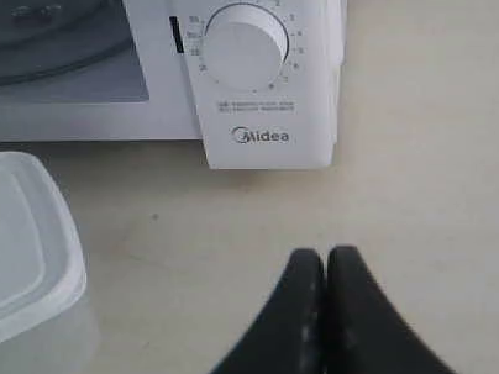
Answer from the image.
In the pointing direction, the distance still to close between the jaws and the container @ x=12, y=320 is 11.6 centimeters.
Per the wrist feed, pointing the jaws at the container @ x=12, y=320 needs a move down.
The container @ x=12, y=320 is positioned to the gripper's left.
